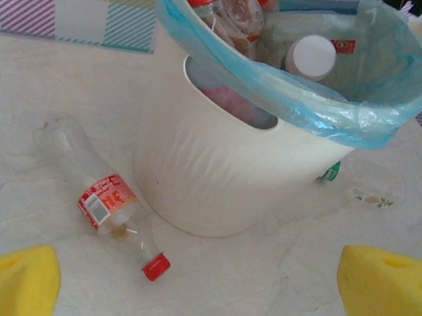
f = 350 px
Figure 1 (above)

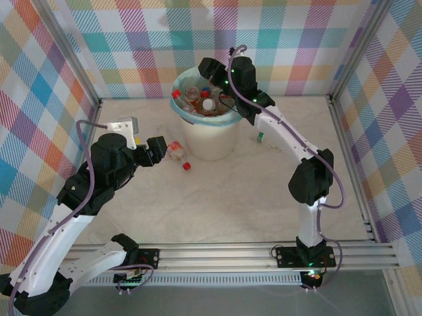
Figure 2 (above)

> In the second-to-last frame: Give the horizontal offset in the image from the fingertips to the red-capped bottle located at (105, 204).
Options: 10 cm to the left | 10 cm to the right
10 cm to the left
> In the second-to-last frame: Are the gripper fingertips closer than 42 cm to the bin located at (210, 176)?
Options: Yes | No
Yes
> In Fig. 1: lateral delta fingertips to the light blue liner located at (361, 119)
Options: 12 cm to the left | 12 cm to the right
12 cm to the right
